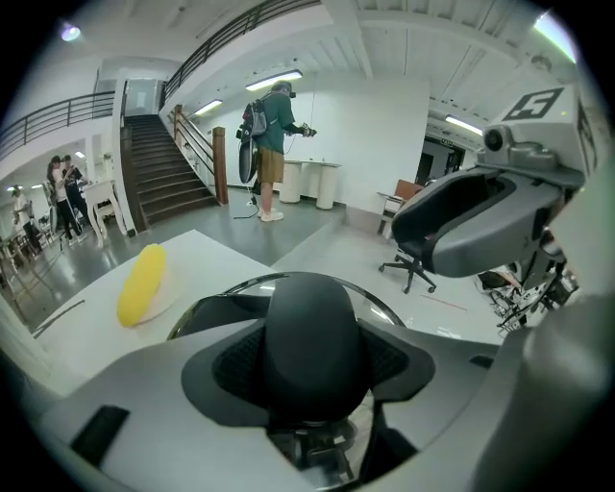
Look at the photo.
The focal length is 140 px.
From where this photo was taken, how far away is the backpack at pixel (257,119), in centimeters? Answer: 111.5 cm
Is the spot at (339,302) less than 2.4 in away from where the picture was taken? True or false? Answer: false
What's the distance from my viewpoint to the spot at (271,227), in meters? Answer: 1.629 m
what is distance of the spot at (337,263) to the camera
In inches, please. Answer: 63.5 in
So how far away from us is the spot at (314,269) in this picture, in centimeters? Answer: 149.6 cm
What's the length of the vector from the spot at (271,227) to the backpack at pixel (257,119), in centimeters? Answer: 116.4 cm
